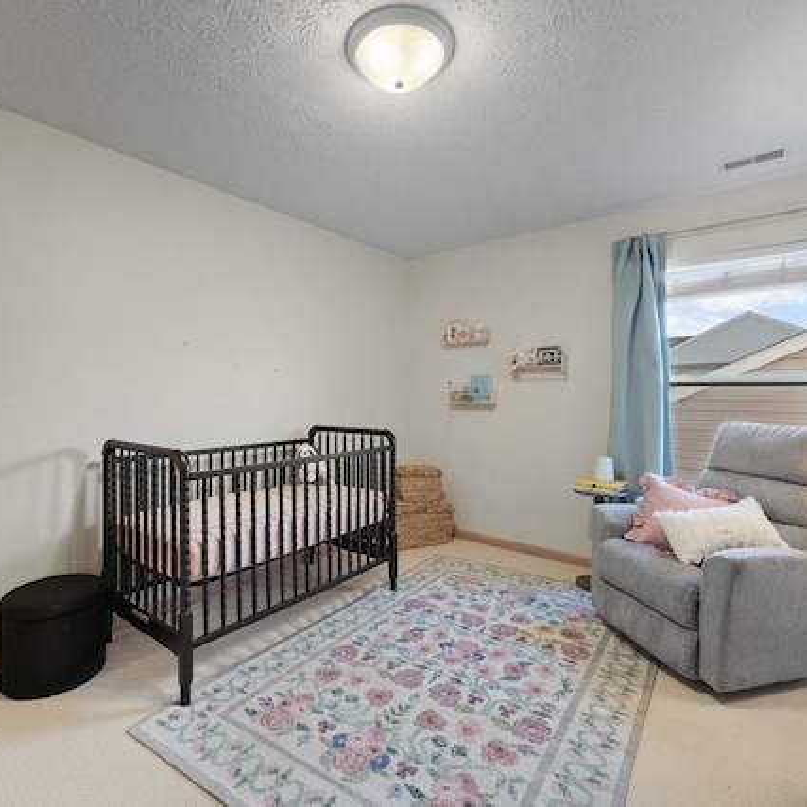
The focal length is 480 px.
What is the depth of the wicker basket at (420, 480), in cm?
370.5
